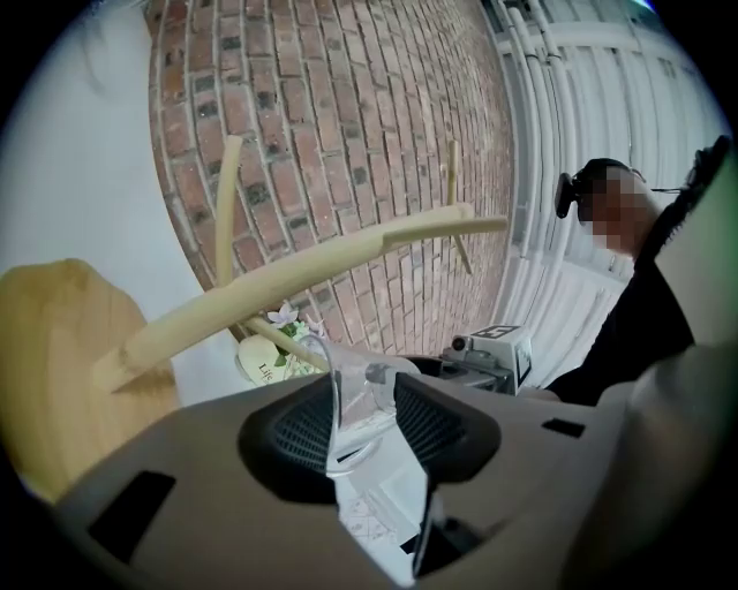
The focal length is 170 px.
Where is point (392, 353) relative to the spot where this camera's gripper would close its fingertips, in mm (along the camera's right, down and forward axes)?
(100, 212, 636)

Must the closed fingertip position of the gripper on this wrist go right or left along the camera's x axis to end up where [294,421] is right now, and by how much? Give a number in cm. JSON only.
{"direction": "left", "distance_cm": 3.9}

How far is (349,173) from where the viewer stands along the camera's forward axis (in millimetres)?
362

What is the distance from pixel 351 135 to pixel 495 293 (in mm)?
1758

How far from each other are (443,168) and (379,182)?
12.10 inches

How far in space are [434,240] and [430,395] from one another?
0.651 metres

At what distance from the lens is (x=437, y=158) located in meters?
0.490

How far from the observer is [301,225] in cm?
35.0

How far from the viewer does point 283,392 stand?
69 millimetres

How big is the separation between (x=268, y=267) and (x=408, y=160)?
54.7 centimetres

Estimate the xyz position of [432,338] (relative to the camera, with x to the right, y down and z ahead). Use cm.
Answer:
(36.6, 25.3, 93.7)

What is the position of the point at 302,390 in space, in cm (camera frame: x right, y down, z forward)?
(-3.1, 4.6, 7.4)

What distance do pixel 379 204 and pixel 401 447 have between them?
4.097ft

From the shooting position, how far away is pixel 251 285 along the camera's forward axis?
2.99 inches

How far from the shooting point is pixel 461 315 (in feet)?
3.565

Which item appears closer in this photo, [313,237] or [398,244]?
[398,244]

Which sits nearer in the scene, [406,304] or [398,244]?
[398,244]

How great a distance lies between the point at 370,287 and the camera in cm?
53.2

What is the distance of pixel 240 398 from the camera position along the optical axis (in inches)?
2.34

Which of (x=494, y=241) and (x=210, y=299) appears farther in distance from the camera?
(x=494, y=241)

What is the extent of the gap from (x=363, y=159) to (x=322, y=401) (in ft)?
1.575

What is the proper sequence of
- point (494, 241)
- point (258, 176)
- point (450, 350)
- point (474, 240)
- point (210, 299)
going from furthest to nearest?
point (494, 241), point (474, 240), point (258, 176), point (450, 350), point (210, 299)

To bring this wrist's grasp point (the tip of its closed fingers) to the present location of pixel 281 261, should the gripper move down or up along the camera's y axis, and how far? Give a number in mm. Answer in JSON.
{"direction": "up", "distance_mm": 71}

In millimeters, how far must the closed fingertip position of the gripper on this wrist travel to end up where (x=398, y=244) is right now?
86

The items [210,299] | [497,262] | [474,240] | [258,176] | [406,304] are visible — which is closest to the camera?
[210,299]

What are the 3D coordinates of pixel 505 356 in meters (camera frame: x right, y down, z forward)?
(0.148, 0.068, 0.153)

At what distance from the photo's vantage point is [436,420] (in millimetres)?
64
